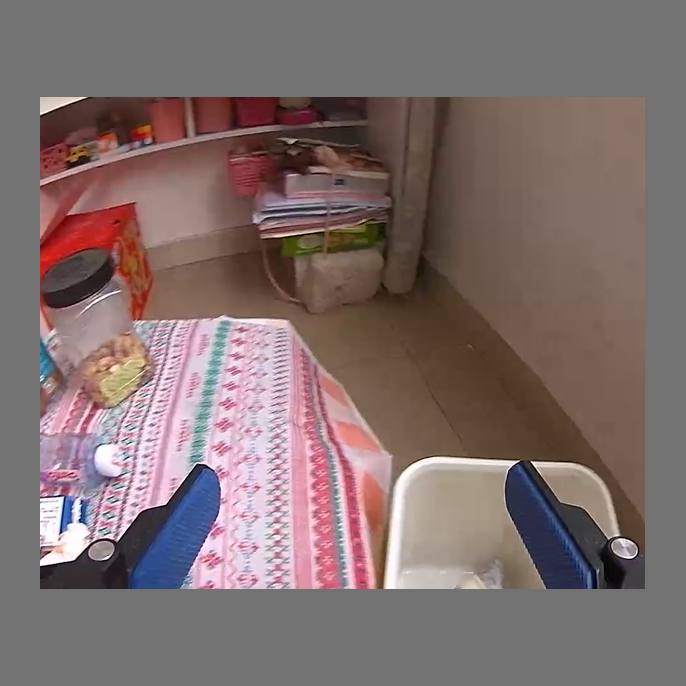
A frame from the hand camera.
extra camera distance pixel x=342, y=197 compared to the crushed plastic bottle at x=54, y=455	56.7 centimetres
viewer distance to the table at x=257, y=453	35.9 centimetres
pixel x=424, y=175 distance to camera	83.2 centimetres
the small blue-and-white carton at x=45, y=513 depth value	27.5 centimetres
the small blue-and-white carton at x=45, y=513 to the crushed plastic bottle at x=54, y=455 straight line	6.0 centimetres
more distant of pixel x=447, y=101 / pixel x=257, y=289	pixel x=257, y=289
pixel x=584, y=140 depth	46.2 centimetres
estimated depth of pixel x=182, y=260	122.0 centimetres
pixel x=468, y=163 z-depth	77.6 centimetres
